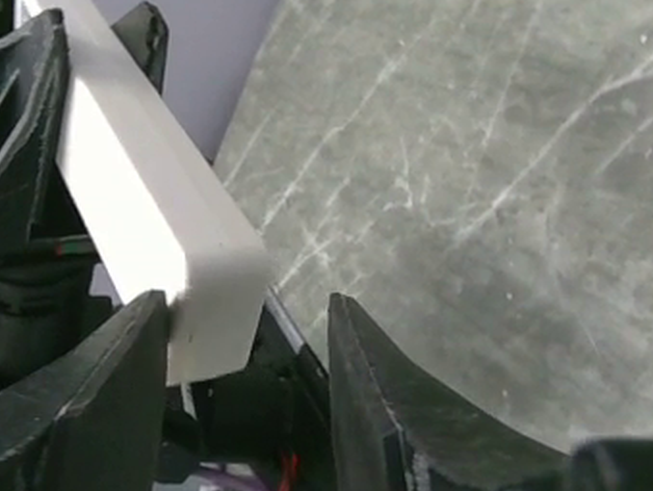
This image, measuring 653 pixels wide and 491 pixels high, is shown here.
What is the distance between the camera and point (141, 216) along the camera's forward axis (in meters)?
0.156

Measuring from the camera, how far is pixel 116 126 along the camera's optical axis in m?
0.172

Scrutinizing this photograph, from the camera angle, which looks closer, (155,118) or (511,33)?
(155,118)

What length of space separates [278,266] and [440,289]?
0.168 meters

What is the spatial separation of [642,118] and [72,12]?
0.228 m

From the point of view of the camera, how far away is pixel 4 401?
0.293 feet

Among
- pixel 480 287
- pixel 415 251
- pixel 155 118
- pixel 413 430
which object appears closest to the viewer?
pixel 413 430

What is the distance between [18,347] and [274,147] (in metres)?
0.297

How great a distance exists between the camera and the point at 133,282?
0.163 m

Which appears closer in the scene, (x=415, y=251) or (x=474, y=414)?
(x=474, y=414)

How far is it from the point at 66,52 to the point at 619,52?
24.3cm

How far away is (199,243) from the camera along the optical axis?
0.144 m

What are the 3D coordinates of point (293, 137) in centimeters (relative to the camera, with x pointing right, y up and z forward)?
(-2.4, 7.9, 55.2)

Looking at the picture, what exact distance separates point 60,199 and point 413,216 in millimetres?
228

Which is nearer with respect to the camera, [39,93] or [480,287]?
[39,93]

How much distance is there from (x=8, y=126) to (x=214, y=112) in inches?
18.08

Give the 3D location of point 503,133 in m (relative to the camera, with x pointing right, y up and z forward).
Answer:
(0.087, 0.056, 0.380)

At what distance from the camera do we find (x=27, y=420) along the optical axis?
0.269 feet

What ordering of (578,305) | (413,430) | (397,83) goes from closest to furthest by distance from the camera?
(413,430) → (578,305) → (397,83)

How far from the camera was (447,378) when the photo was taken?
38.4 centimetres

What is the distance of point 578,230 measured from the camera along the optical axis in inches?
13.16

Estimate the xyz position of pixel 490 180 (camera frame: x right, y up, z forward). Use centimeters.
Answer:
(8.1, 3.3, 38.2)

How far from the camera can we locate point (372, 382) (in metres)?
0.097
